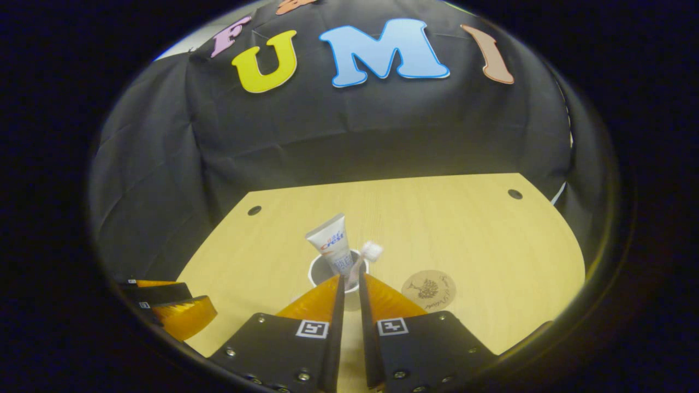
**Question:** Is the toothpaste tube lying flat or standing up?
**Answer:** It is standing up, leaning slightly.

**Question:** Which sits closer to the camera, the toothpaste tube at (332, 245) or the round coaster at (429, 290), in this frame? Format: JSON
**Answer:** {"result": "toothpaste tube"}

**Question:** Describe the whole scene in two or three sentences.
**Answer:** A gripper with orange fingers and black-and-white square markers reaches over a light wooden table. In front of it are a white cup with a tube standing in it and a round brown disc with a dark design. Behind the table hangs a dark cloth with large colorful letters on it.

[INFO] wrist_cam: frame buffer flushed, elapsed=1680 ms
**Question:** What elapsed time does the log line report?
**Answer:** The log line reports an elapsed time of 1680 ms.

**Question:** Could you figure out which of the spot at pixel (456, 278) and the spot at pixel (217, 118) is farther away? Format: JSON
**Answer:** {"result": "spot at pixel (217, 118)"}

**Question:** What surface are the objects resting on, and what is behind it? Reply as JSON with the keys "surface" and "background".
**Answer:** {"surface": "light wooden table", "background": "dark cloth with colorful letters"}

